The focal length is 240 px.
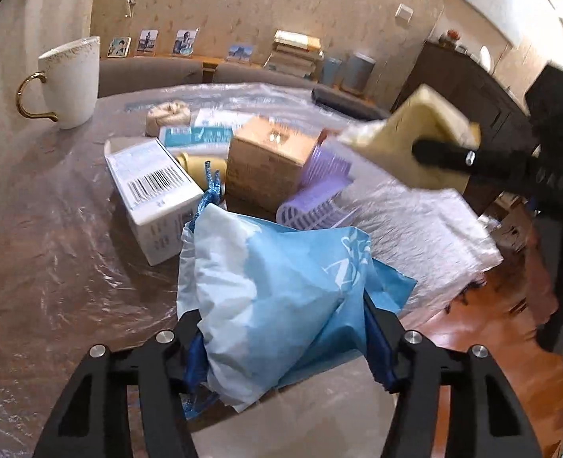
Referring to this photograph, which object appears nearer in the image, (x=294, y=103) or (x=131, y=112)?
(x=131, y=112)

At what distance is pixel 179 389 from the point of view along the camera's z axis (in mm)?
61

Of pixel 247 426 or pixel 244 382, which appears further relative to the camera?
pixel 247 426

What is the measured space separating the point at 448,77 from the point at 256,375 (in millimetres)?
1307

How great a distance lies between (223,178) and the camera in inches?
7.76

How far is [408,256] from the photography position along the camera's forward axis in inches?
8.41

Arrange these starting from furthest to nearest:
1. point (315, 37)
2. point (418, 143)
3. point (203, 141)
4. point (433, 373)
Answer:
1. point (315, 37)
2. point (203, 141)
3. point (418, 143)
4. point (433, 373)

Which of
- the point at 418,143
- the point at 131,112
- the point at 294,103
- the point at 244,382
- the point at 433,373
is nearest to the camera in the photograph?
the point at 433,373

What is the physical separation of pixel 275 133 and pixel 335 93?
1078 mm

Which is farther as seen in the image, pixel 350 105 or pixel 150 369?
pixel 350 105

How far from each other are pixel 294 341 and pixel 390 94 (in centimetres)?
156.4

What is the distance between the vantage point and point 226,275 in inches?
3.58

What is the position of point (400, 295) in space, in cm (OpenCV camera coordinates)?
(6.0, 3.3, 11.0)

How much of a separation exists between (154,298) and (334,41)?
4.773 feet

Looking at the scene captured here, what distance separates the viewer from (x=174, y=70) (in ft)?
3.006

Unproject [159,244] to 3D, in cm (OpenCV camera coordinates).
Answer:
(-7.5, 1.0, 13.8)

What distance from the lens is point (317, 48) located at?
3.172ft

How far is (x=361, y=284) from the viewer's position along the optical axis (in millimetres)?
99

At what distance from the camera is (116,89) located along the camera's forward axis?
92.2cm

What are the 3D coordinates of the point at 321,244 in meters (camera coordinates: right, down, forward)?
(0.018, 0.007, 0.108)

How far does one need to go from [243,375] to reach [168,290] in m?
0.085

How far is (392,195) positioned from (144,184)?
262 millimetres

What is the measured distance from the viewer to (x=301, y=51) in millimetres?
981
